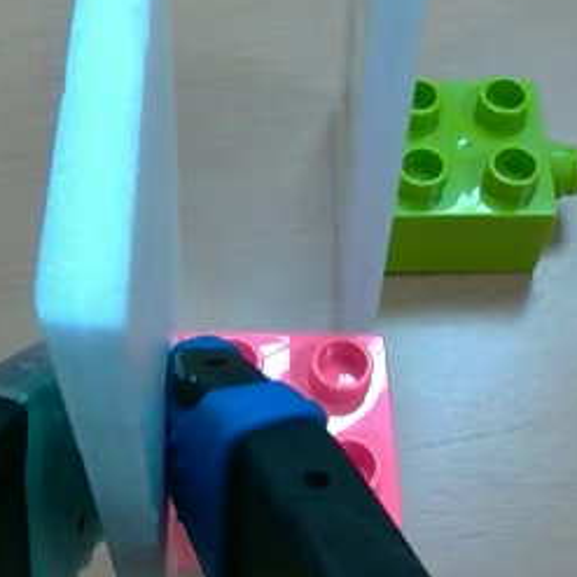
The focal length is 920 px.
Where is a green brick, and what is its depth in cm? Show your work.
Position in the image: (482, 185)
Edge pixels: (478, 272), (508, 80)
Span in pixels = sqrt((508 - 478)^2 + (272 - 80)^2) = 194 px
Physical span: about 3.7 cm
Depth = focal length * physical span / span in pixels = 920 * 3.7 / 194 = 17.5 cm
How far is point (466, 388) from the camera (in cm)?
17.3
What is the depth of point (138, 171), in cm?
8.8
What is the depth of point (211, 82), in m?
0.21
